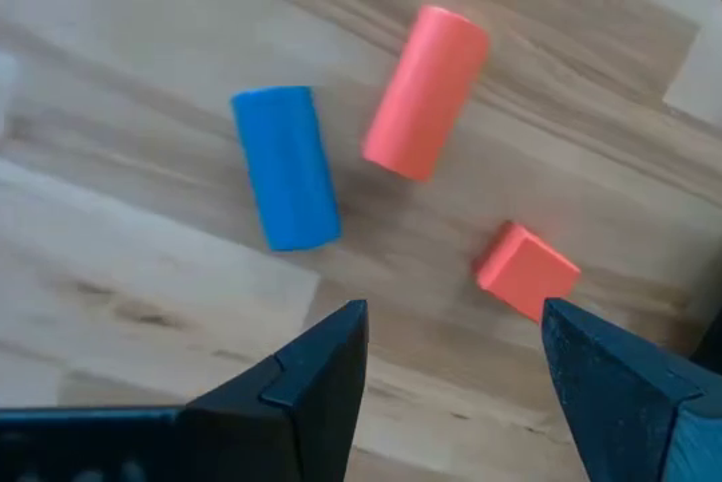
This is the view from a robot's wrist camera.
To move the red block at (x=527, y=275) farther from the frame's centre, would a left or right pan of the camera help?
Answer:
Left.
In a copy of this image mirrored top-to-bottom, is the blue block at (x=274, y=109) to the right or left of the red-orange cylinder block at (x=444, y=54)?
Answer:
Left.
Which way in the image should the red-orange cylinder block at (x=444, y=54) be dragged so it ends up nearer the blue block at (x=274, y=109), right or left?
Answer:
Left.
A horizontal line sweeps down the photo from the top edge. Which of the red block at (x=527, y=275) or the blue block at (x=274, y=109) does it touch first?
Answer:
The blue block.
